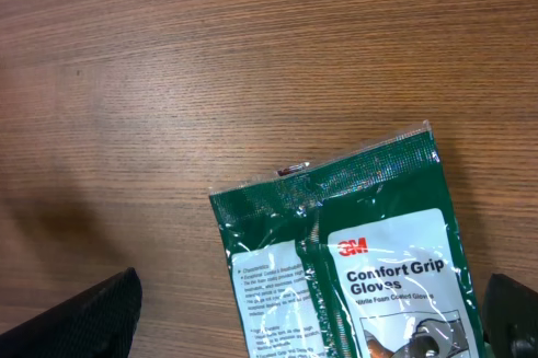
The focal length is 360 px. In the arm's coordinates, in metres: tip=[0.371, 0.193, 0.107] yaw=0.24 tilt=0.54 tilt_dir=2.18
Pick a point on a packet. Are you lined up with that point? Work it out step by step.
Packet: pixel (351, 277)
Going straight down, the gripper lands at: (350, 239)
Offset right in the picture ≈ 0.000 m
Offset up in the picture ≈ -0.020 m
Picture right, in the arm's axes = (cos(yaw), sin(yaw)) = (cos(0.24), sin(0.24)) = (0.971, 0.238)
Picture up, in the arm's axes = (-sin(yaw), cos(yaw)) = (-0.238, 0.971)
Move = offset right * picture right + offset up * picture up = 0.000 * (0.971, 0.238) + (-0.020) * (-0.238, 0.971) = (0.005, -0.019) m
Target = tip + move = (0.371, 0.193) + (0.005, -0.019) = (0.376, 0.174) m
Length of the move = sqrt(0.005^2 + (-0.019)^2) = 0.01965 m
Lined up (within 0.02 m)? 0.01965 < 0.02, so yes
